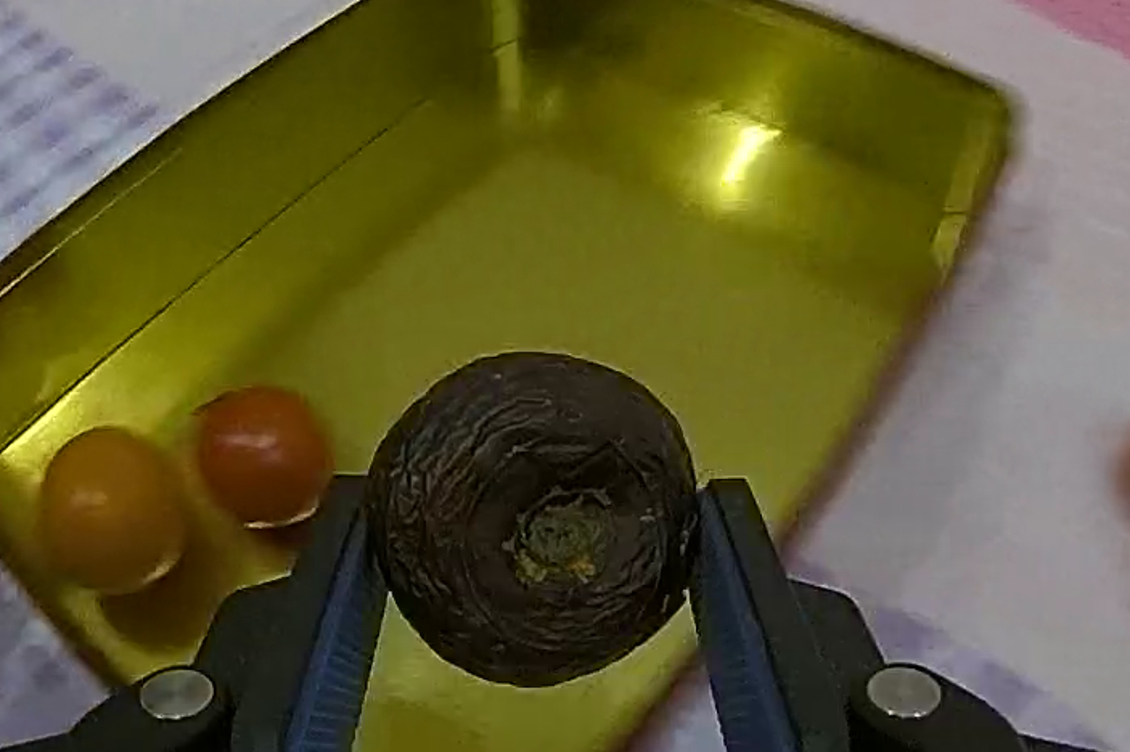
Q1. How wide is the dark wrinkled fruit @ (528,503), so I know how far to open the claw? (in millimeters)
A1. 37 mm

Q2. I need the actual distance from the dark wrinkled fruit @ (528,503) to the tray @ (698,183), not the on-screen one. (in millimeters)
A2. 184 mm

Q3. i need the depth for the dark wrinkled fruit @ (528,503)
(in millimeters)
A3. 106 mm

